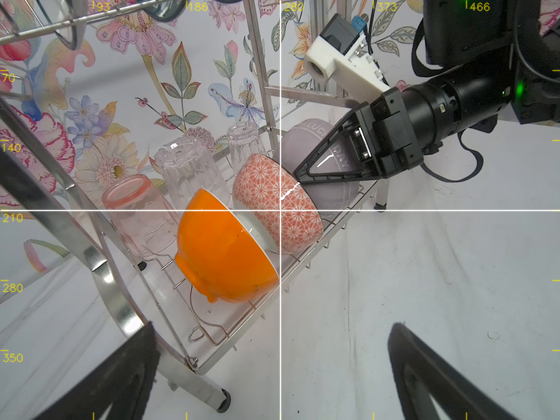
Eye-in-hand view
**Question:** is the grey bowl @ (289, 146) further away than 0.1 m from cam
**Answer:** Yes.

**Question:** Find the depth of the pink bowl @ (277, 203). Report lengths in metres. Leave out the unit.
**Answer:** 0.219

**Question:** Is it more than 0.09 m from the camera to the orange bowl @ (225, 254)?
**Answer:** Yes.

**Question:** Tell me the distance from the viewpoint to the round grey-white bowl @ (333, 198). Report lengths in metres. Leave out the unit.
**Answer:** 0.260

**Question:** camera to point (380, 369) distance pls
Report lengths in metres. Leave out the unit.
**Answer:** 0.229

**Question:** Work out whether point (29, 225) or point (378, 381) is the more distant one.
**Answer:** point (29, 225)

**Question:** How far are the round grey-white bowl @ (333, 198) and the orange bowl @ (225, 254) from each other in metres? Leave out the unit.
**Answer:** 0.129

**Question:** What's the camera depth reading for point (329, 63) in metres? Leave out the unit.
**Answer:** 0.222

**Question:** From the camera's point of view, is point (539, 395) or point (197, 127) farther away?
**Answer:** point (197, 127)

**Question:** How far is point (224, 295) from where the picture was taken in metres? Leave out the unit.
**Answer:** 0.209

